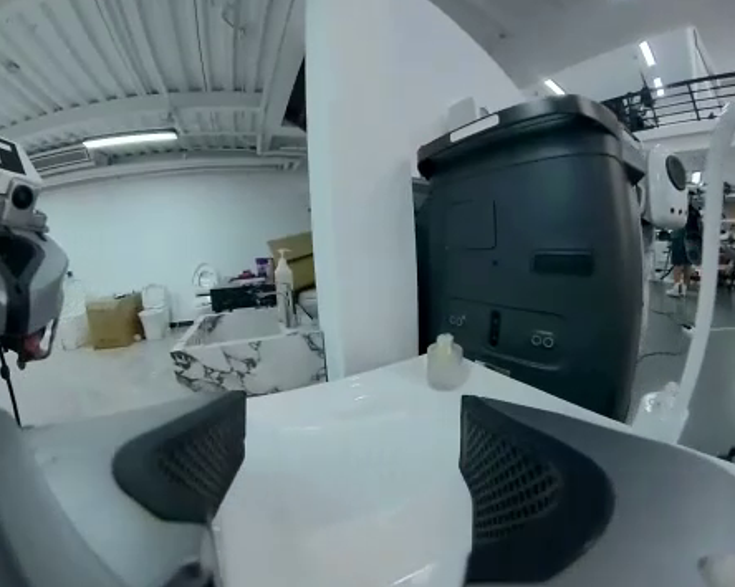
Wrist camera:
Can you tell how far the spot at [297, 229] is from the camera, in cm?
422.0 cm.
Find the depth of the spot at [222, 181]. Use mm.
3649 mm.
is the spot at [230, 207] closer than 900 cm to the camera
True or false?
True.
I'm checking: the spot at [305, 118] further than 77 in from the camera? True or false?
True.
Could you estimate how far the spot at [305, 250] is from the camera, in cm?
196.9 cm.
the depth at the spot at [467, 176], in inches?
23.0 in.
